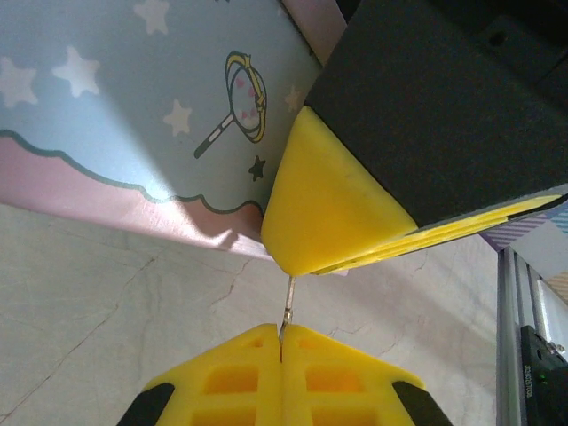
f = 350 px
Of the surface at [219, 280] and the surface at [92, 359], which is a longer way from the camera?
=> The surface at [219, 280].
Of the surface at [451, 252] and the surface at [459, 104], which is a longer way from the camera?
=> The surface at [451, 252].
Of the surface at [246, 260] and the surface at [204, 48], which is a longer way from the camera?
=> The surface at [246, 260].
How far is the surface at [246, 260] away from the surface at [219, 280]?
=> About 30 mm.
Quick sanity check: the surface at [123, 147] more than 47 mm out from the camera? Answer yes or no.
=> Yes.
